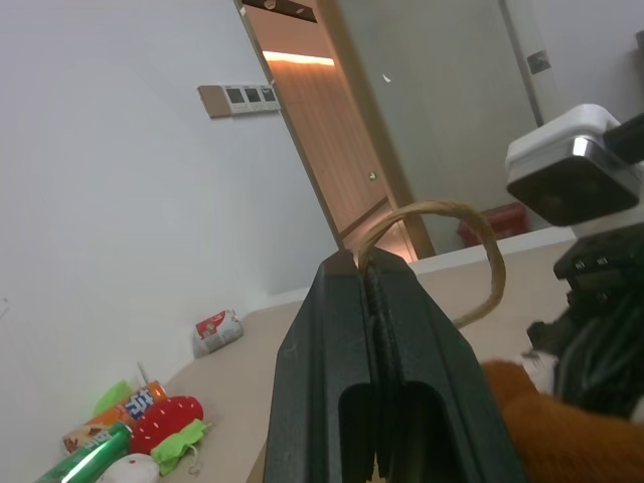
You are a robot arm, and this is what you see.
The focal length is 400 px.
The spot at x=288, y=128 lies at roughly 132.1cm from the camera.
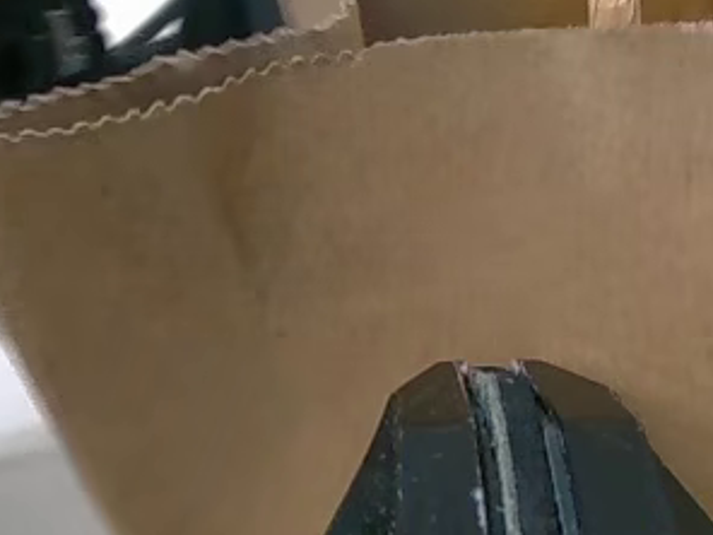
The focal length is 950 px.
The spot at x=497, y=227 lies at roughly 9.6cm from the camera.
